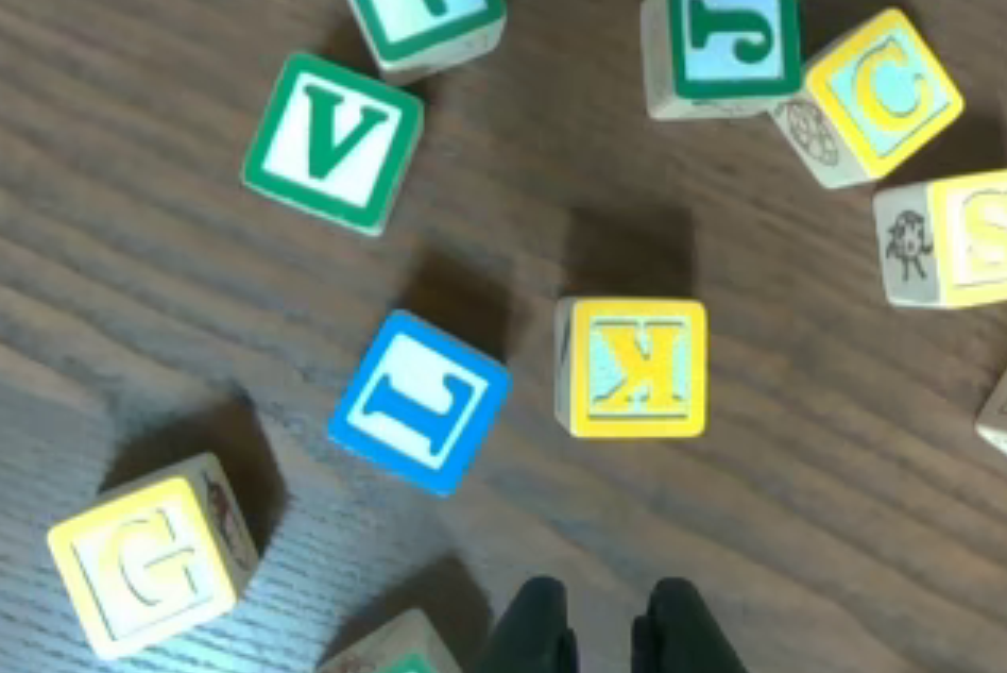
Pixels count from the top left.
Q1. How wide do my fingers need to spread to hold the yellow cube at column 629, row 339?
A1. 1.3 in

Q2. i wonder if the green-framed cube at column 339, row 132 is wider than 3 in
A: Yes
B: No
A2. B

